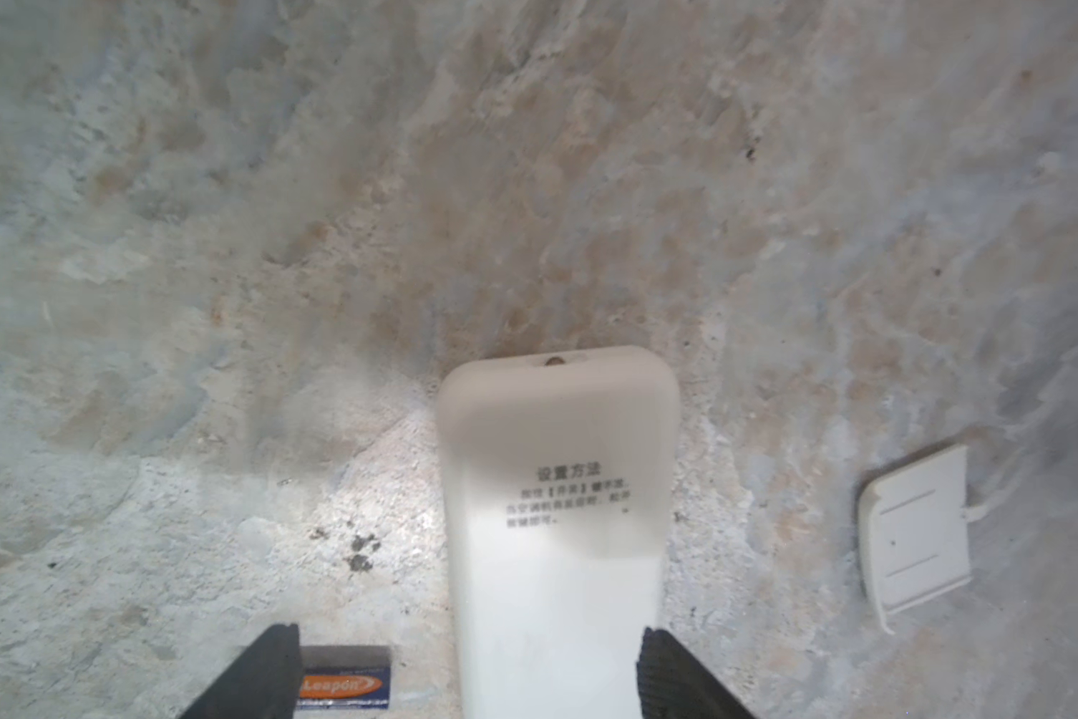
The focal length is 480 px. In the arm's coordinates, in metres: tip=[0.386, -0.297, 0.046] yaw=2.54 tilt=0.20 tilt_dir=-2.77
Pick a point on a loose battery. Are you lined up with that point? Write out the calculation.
Loose battery: at (345, 682)
Going straight down, the gripper lands at: (456, 575)
Error right in the image ≈ -0.029 m
Error up in the image ≈ -0.039 m
Image right, in the arm's axes = (cos(yaw), sin(yaw)) = (cos(2.54), sin(2.54)) = (-0.824, 0.566)
Image up, in the arm's axes = (-sin(yaw), cos(yaw)) = (-0.566, -0.824)
Move = error right × image right + error up × image up = -0.029 × (-0.824, 0.566) + (-0.039) × (-0.566, -0.824) = (0.046, 0.016) m
New position = tip + move = (0.386, -0.297) + (0.046, 0.016) = (0.432, -0.281) m
Distance to move = √(0.046² + 0.016²) = 0.049 m
Lined up (within 0.02 m)? 0.049 ≥ 0.02, so no
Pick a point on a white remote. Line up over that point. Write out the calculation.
White remote: at (550, 569)
Going straight down, the gripper lands at: (456, 575)
Error right in the image ≈ 0.023 m
Error up in the image ≈ 0.000 m
Image right, in the arm's axes = (cos(yaw), sin(yaw)) = (cos(2.54), sin(2.54)) = (-0.824, 0.566)
Image up, in the arm's axes = (-sin(yaw), cos(yaw)) = (-0.566, -0.824)
Move = error right × image right + error up × image up = 0.023 × (-0.824, 0.566) + 0.000 × (-0.566, -0.824) = (-0.019, 0.013) m
New position = tip + move = (0.386, -0.297) + (-0.019, 0.013) = (0.367, -0.284) m
Distance to move = √((-0.019)² + 0.013²) = 0.023 m
Lined up to begin with (within 0.02 m)? 0.023 ≥ 0.02, so no
